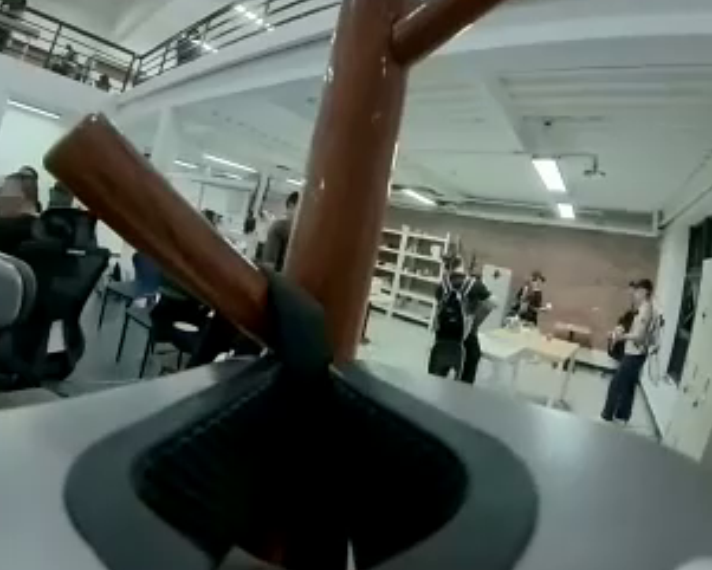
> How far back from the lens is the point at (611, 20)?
109.4 cm
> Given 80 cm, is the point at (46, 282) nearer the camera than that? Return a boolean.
false
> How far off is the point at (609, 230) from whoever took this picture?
514.0 cm
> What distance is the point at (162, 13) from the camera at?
502.2 cm
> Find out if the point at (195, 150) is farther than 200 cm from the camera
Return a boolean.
true
